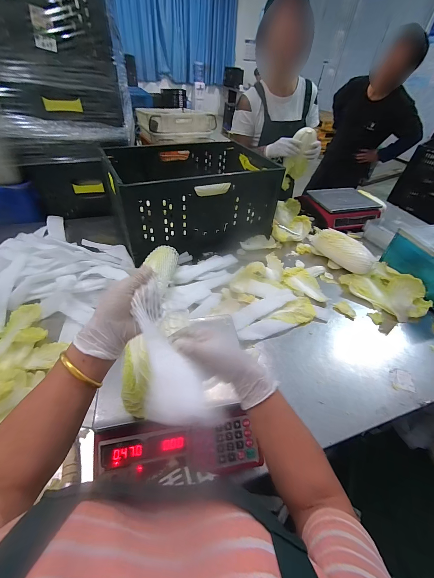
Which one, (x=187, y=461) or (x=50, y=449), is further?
(x=187, y=461)

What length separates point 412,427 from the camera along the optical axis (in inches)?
50.83

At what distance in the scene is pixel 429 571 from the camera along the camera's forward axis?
3.426 feet

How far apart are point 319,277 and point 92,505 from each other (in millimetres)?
899

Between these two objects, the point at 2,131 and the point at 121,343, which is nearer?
the point at 121,343

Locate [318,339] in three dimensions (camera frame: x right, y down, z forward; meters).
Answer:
(0.293, 0.147, 0.714)

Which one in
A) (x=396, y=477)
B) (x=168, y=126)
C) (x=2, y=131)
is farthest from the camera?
(x=168, y=126)

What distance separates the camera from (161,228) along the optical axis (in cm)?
83.6

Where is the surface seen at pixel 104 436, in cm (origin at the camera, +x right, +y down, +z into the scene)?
(-19.8, 26.1, 43.5)

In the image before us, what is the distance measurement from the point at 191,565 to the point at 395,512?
1586mm

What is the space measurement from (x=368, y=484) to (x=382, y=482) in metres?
0.067

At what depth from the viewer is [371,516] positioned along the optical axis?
3.932 ft

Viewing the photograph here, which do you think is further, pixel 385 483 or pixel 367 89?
pixel 367 89

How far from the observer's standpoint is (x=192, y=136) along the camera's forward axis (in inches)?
63.48

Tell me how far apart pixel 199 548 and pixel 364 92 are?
2341mm

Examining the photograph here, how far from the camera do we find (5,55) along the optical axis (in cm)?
75.9

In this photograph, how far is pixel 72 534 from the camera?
18.0 cm

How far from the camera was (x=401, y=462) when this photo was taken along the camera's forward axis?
1266 mm

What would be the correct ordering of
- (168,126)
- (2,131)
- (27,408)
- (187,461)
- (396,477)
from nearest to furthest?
1. (27,408)
2. (187,461)
3. (2,131)
4. (396,477)
5. (168,126)

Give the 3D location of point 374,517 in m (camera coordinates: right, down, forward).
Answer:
(0.763, 1.107, 1.193)

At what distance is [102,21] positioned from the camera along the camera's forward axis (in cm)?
75.2

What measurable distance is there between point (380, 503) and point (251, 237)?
1445mm

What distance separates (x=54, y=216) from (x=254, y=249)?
2.790 ft
